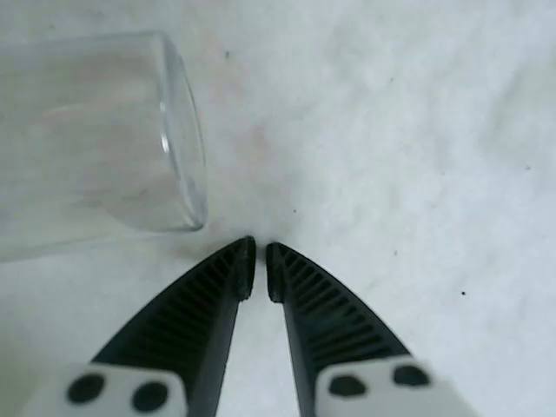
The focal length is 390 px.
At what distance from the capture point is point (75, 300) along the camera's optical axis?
0.145m

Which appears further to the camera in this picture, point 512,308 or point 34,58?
point 512,308

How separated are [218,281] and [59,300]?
70 mm

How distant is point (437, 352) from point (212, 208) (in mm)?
117

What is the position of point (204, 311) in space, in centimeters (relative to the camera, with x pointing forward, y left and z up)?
(10.2, 2.1, -2.7)

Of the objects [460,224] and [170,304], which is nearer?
[170,304]

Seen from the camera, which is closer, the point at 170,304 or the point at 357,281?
the point at 170,304

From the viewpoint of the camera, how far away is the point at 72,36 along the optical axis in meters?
0.118

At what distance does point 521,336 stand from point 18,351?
0.685 feet

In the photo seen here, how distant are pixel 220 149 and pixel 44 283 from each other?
80 mm

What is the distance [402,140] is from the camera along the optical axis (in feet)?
0.467

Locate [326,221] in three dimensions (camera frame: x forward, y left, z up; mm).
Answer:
(148, -15, -5)

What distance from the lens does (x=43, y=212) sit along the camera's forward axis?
5.08 inches

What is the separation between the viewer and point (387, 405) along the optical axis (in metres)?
0.074

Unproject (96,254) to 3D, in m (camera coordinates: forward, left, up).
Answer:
(0.141, 0.068, -0.016)

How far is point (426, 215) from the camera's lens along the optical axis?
6.01 inches

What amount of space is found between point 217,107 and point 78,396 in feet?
0.298

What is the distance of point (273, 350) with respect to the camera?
0.163 meters

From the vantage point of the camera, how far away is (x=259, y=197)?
14.2cm

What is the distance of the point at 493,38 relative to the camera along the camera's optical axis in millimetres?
136

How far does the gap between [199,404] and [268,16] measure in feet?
0.363
